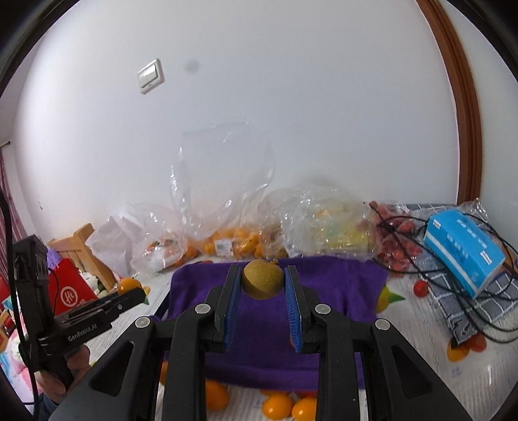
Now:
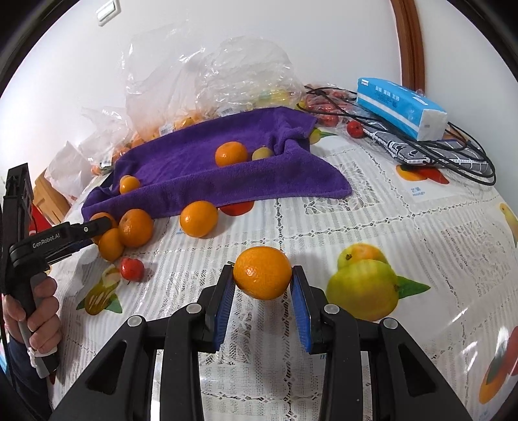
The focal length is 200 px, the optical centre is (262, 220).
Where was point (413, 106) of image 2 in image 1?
[479, 269]
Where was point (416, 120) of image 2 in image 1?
[477, 283]
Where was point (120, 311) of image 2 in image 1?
out of view
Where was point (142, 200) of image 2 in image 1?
[217, 372]
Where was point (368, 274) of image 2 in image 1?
out of view
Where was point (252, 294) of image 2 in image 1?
out of view
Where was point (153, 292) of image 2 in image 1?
out of view
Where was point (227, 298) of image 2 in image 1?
on the gripper
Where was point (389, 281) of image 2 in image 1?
out of view
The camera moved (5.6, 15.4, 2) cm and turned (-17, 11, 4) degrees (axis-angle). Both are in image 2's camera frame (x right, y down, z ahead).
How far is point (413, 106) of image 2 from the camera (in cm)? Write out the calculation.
In image 1: (479, 269)
Lens distortion: too large to triangulate
Estimated depth ≈ 18.2 cm
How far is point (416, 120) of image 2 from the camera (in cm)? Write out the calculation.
In image 1: (477, 283)
Lens distortion: too large to triangulate
Estimated depth ≈ 19.0 cm
